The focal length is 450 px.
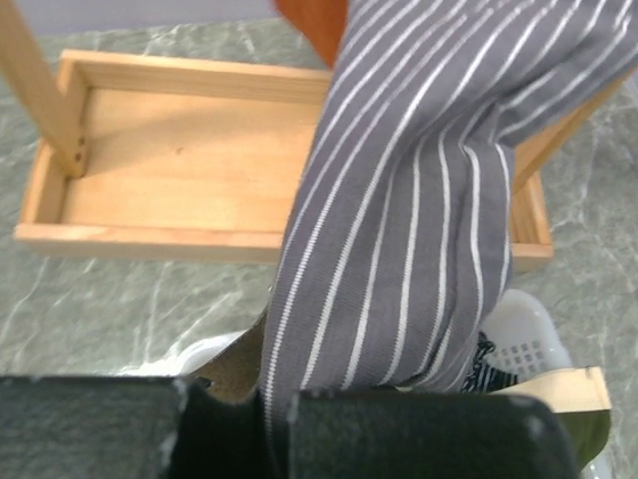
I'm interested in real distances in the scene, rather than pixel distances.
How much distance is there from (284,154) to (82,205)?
23.9 cm

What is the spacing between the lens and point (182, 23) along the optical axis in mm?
621

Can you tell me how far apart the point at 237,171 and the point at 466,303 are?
0.472 meters

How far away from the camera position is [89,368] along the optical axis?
0.443 meters

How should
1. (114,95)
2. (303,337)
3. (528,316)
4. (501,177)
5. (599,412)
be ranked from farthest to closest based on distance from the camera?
(114,95)
(528,316)
(599,412)
(501,177)
(303,337)

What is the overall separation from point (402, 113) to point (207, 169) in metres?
0.470

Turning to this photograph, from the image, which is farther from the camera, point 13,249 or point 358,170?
point 13,249

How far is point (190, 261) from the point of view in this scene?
1.630ft

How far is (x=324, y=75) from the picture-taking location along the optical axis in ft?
1.820

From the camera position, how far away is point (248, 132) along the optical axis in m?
0.563

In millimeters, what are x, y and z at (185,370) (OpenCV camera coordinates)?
(-108, 106, 358)

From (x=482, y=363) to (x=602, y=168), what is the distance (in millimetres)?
370

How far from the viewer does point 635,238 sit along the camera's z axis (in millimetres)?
588

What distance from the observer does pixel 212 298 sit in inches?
19.15

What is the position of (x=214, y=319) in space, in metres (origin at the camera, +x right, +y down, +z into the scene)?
(-0.112, 0.086, 0.478)

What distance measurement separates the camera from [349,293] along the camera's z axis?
3.35 inches

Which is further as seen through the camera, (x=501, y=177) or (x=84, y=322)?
(x=84, y=322)

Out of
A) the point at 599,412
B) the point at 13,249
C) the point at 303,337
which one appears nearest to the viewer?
the point at 303,337

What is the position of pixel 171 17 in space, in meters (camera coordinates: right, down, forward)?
(-0.202, -0.303, 0.612)

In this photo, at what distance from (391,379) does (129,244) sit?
0.421m

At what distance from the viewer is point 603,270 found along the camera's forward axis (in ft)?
1.844
